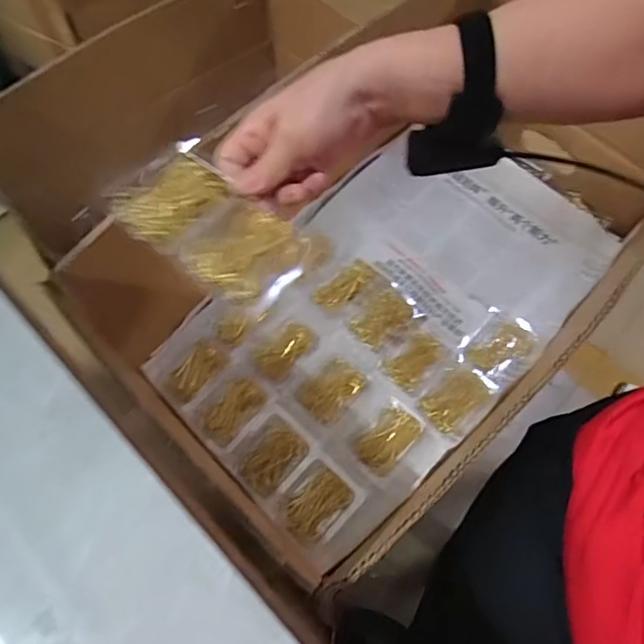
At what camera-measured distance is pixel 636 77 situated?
0.329m

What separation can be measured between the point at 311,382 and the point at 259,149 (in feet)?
1.012

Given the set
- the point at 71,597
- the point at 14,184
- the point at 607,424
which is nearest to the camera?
the point at 71,597

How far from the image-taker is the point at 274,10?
1028 millimetres

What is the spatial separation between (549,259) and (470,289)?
11.5 cm

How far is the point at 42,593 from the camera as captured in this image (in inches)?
10.40

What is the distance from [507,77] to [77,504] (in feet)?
1.208

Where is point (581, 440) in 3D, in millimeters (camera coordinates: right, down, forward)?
(217, 99, 448)

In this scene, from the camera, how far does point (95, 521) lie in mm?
280

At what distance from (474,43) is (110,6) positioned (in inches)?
38.42

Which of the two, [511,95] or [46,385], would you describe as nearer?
[46,385]

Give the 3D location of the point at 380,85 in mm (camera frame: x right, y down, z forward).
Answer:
(39, -158, 356)

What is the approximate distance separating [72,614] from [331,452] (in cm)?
34.7

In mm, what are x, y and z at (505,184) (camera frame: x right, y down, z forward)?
(252, -188, 736)

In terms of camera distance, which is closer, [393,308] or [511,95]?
[511,95]

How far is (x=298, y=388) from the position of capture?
0.611m

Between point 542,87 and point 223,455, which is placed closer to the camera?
point 542,87

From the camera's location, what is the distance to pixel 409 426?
1.915 ft

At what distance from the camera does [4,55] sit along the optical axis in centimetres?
131.8

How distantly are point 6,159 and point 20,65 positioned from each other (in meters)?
0.639

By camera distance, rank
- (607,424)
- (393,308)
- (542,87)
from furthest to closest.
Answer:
(393,308) → (607,424) → (542,87)

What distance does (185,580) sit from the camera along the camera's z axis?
10.45 inches

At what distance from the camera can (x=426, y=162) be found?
0.420m
